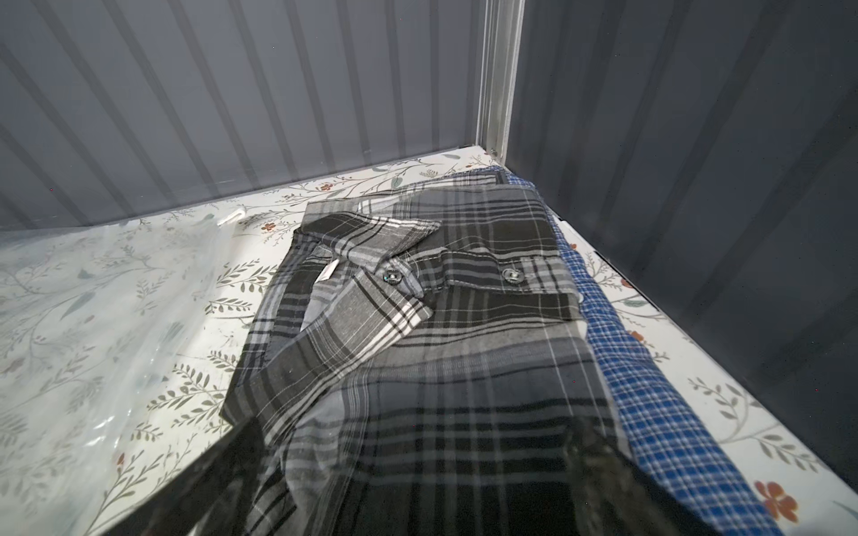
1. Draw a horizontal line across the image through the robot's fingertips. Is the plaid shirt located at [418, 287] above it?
Yes.
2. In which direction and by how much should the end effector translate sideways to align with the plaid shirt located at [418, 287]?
Maybe 2 millimeters left.
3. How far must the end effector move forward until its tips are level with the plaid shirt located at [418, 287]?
129 millimeters more.
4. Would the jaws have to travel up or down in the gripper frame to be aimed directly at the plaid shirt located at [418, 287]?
Move down.
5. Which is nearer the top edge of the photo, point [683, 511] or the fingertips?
The fingertips are closer to the top edge than point [683, 511].
